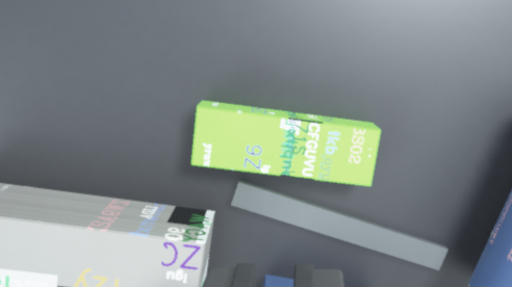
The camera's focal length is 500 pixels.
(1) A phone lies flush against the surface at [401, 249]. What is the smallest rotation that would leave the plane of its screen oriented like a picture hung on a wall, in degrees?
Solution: 90°.
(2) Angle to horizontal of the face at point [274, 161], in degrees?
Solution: 0°.
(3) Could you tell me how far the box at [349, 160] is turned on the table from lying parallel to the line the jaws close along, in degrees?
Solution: 8°.
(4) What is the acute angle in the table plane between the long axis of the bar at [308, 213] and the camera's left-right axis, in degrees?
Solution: 19°.
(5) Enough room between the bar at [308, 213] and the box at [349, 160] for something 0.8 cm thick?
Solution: Yes.
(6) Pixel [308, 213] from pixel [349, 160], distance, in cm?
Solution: 4.2 cm.
